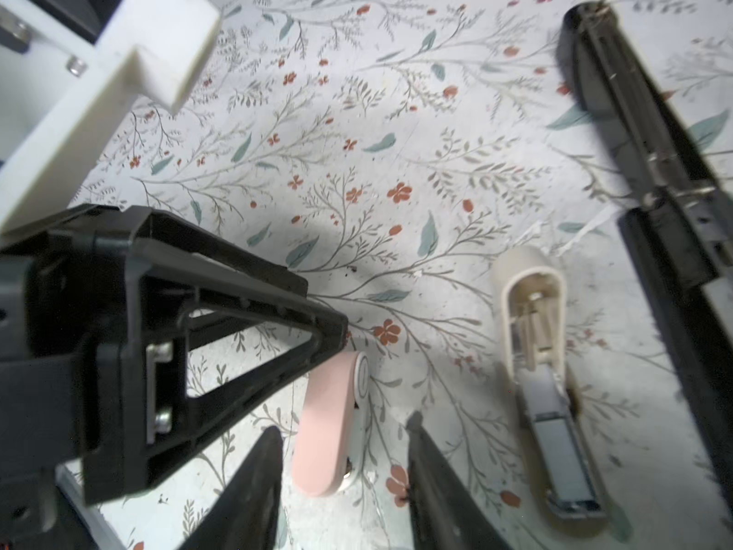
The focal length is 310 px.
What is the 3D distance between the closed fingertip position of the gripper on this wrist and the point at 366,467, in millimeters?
87

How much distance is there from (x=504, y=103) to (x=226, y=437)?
289 mm

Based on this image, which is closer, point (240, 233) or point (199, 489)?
point (199, 489)

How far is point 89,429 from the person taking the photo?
73 mm

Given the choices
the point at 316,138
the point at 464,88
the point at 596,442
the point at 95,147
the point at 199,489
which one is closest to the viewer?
the point at 95,147

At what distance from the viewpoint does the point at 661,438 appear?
143 millimetres

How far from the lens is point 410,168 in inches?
9.13

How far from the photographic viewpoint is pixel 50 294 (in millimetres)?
68

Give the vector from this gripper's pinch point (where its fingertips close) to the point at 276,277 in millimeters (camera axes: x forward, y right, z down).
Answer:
(60, -38, -47)

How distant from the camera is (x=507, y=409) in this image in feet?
0.527

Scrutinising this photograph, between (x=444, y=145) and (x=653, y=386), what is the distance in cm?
17.4

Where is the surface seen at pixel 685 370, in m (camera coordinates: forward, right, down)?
(0.145, 0.137, 0.038)

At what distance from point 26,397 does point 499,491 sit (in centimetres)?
17.4

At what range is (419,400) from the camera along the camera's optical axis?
0.567 feet

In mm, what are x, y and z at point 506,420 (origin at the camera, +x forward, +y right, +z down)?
(159, 68, 67)

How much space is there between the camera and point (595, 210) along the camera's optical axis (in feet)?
0.607

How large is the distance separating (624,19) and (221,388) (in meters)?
0.332

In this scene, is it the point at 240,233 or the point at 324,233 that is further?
the point at 240,233

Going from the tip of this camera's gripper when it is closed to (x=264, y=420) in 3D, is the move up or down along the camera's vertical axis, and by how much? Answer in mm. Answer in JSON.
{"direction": "down", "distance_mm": 37}

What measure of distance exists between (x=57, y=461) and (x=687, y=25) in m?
0.366

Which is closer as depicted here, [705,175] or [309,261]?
[705,175]

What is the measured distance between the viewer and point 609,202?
0.605ft

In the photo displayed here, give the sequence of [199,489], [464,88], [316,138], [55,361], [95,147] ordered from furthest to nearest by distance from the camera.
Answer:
[316,138] > [464,88] > [199,489] > [95,147] > [55,361]

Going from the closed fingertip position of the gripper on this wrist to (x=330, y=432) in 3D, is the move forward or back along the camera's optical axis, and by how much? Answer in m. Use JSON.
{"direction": "forward", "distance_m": 0.048}

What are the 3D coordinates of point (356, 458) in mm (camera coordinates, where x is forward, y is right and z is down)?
(171, -7, 93)

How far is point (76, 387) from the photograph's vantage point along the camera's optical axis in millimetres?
66

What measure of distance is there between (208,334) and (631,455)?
199mm
